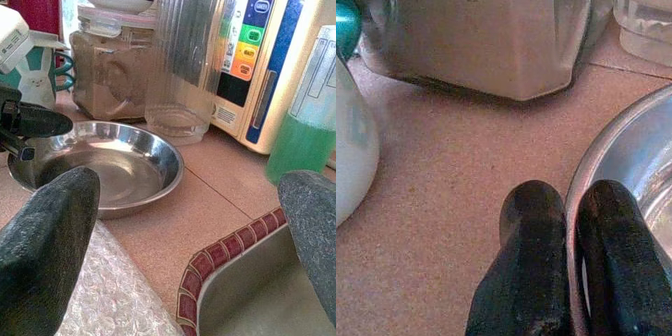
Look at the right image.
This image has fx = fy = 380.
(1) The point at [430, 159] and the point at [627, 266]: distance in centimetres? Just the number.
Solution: 12
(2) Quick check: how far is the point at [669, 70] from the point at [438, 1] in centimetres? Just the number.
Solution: 12
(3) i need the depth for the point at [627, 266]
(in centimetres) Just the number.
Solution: 6
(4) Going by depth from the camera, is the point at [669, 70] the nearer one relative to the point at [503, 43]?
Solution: no
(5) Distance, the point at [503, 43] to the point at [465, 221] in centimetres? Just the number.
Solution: 7
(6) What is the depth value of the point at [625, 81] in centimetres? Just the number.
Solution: 18
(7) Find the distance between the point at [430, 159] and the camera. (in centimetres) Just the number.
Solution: 17
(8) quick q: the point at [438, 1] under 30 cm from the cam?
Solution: yes
